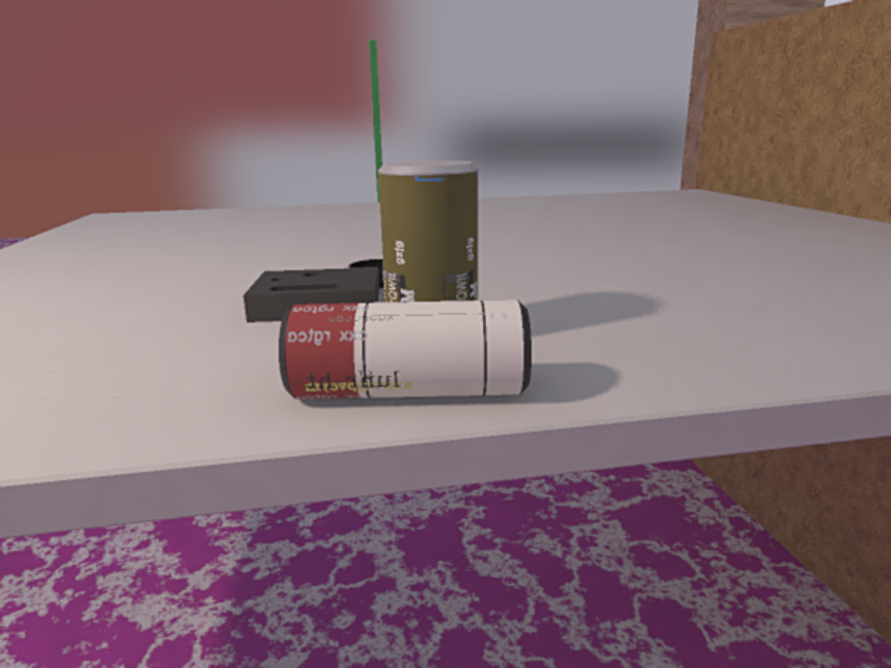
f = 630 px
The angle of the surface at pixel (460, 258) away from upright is 0 degrees.
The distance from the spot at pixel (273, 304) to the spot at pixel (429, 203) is 17.2 centimetres.
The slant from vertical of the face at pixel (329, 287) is 87 degrees.
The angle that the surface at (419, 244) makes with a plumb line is 0 degrees.
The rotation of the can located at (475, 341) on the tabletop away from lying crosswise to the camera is 1 degree.
